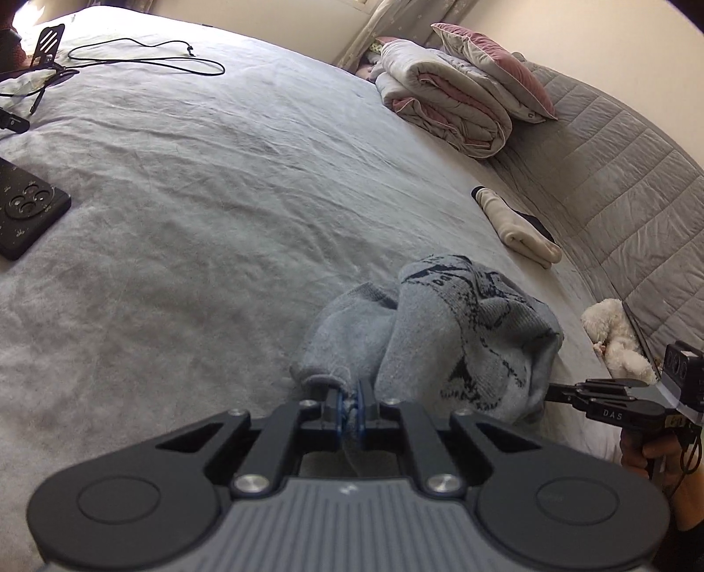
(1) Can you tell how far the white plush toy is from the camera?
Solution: 578 mm
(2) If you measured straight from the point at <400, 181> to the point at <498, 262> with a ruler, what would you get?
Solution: 223 mm
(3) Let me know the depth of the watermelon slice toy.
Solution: No watermelon slice toy in this image
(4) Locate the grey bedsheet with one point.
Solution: <211, 185>
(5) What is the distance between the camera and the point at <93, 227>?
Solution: 183 mm
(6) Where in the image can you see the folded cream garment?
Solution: <517, 231>
